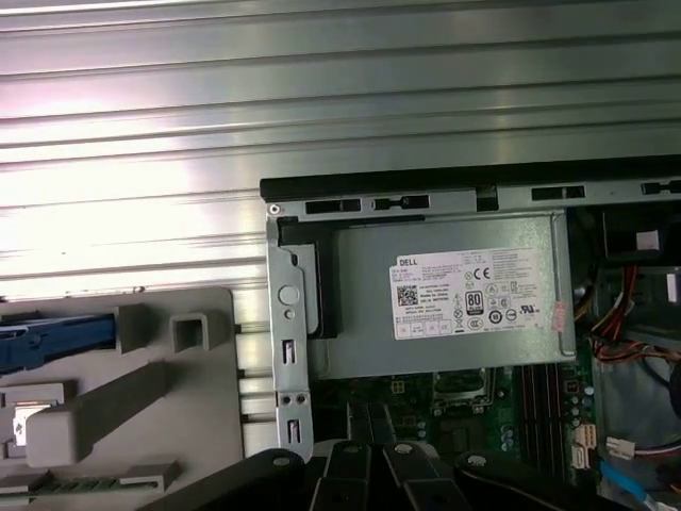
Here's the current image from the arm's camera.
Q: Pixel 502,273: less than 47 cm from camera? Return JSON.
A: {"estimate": true}
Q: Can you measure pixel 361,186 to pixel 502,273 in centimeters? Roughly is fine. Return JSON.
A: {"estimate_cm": 9}
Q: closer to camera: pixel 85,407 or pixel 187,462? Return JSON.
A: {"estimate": "pixel 85,407"}
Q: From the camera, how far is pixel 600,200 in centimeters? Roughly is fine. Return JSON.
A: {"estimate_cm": 21}
